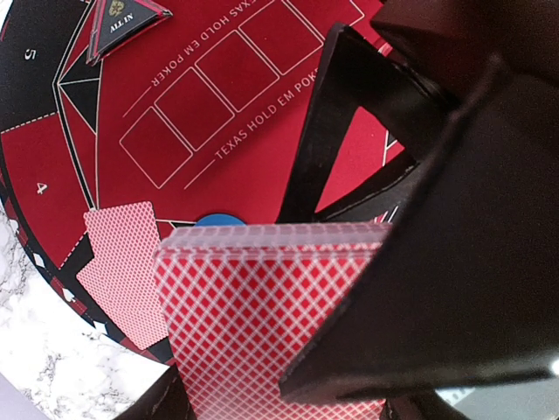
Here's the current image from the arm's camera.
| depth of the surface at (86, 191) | 0.188 m |
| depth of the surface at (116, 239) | 0.198 m |
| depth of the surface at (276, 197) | 0.194 m |
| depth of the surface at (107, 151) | 0.181 m |
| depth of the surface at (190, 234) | 0.071 m |
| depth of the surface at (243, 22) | 0.162 m |
